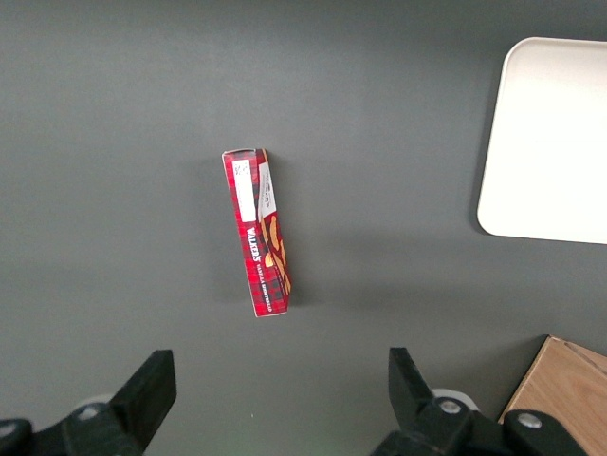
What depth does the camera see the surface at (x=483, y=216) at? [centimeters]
around 54 cm
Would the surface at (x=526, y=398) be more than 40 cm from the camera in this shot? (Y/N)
Y
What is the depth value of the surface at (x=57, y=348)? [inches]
around 24 in
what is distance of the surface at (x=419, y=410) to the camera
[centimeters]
around 11 cm
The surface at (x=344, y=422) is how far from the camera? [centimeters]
around 63 cm
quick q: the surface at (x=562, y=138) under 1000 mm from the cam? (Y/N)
Y
